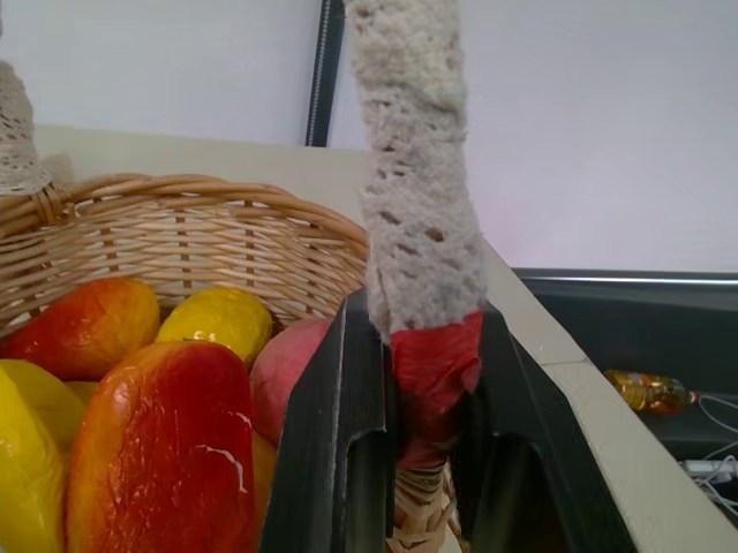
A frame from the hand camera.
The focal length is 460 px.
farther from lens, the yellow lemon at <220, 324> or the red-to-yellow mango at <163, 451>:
The yellow lemon
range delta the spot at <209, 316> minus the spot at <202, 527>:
9.9 centimetres
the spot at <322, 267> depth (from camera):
23.0 centimetres
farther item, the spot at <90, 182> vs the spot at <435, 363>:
The spot at <90, 182>
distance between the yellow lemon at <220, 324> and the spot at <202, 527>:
10.9 centimetres
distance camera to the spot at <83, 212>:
21.6 centimetres
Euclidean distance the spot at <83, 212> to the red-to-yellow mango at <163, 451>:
14.7 centimetres
